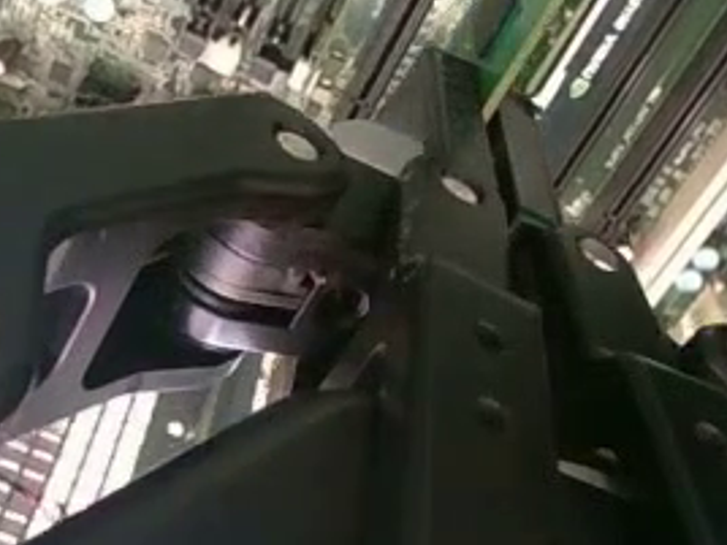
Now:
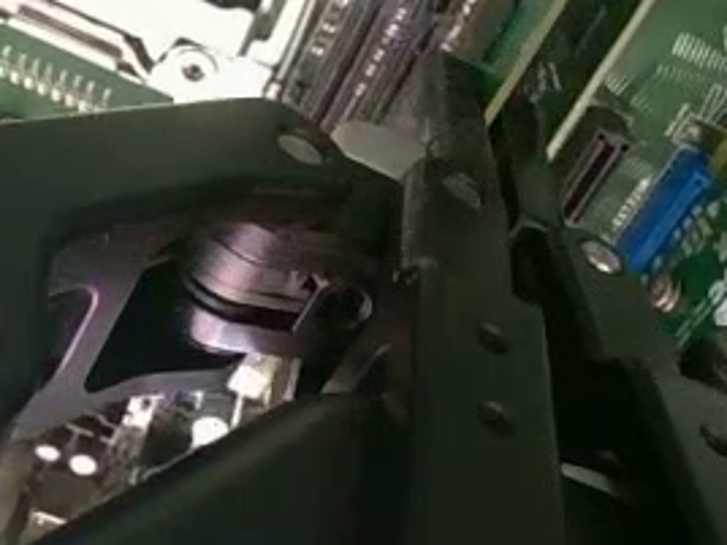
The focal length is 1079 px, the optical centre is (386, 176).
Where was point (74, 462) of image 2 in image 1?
hidden
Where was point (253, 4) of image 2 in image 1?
out of view
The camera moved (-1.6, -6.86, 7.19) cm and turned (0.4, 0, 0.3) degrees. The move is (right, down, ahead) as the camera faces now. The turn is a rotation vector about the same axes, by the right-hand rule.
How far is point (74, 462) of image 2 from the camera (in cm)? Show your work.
Same point in image 1: hidden, so can't triangulate
Depth by eye ≈ 23.4 cm
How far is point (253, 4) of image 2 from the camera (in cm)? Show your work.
Same point in image 1: out of view, so can't triangulate
Depth by eye ≈ 18.7 cm
